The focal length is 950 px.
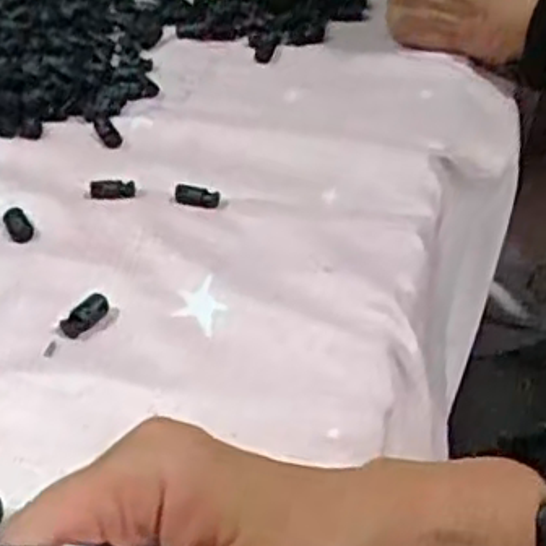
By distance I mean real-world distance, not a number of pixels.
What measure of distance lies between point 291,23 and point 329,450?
1.459 feet

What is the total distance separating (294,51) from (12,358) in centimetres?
35.2

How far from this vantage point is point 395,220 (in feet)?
1.785

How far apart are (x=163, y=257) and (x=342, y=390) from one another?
139mm

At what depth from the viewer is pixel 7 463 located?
0.424 meters

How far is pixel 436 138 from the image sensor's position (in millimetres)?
603

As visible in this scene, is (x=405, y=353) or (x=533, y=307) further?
(x=533, y=307)

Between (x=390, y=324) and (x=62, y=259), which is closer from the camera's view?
(x=390, y=324)

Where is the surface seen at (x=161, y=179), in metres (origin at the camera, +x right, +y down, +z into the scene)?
(-0.069, -0.058, 0.592)

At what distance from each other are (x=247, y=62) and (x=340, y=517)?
51.1 centimetres

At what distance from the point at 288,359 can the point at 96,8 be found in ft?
1.414

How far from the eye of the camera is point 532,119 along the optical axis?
669mm

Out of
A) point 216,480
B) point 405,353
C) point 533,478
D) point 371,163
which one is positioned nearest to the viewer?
point 216,480

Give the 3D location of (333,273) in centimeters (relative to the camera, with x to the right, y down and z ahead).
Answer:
(3.2, 0.0, 50.1)

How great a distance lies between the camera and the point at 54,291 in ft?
1.681

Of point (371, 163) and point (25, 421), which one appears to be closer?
point (25, 421)

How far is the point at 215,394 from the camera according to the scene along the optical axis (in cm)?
45.3

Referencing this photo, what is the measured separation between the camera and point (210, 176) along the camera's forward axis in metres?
0.593

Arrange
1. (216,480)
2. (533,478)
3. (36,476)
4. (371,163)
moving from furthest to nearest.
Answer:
(371,163) > (36,476) > (533,478) > (216,480)

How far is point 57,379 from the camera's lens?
46.2 centimetres

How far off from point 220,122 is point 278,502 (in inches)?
16.85

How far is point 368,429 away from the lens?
42.9 cm

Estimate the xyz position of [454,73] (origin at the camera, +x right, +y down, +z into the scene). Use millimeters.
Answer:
(130, -143, 678)
